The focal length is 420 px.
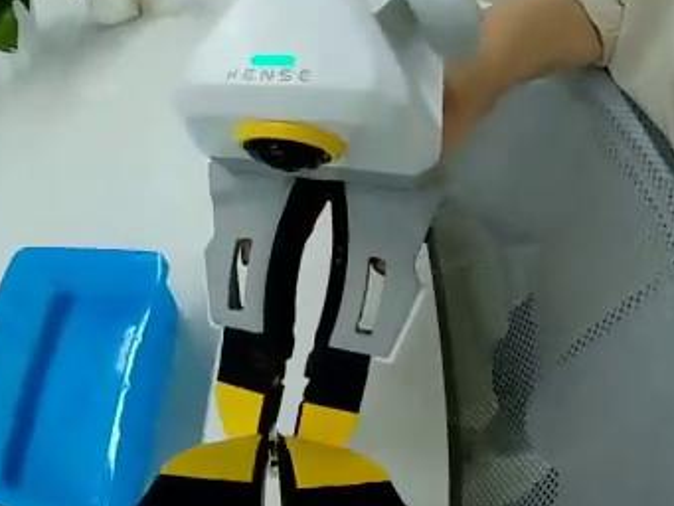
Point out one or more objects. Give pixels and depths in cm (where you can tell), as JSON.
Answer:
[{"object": "grey mesh chair", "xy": [613, 392]}, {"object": "container", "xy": [70, 384], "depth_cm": 22.2}]

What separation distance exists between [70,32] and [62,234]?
0.532m

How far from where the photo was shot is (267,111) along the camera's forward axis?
8.4 cm

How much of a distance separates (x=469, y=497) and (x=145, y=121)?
0.443 m

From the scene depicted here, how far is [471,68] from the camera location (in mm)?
159

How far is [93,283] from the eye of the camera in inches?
9.67

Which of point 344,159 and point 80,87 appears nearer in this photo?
point 344,159

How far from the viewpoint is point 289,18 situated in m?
0.080

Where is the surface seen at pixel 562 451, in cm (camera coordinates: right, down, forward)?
(13.9, 11.9, 20.5)

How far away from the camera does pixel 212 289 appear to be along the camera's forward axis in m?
0.151

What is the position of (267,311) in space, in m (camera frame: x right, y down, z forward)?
(-0.025, 0.021, 0.148)

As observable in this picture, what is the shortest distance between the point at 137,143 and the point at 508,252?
1.147 feet

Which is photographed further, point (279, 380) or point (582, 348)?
point (582, 348)

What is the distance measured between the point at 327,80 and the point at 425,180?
6.6cm

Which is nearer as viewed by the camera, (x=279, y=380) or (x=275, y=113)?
(x=275, y=113)

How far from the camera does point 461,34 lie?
84 millimetres

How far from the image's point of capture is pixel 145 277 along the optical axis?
237 mm

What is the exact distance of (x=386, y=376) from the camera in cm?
24.3
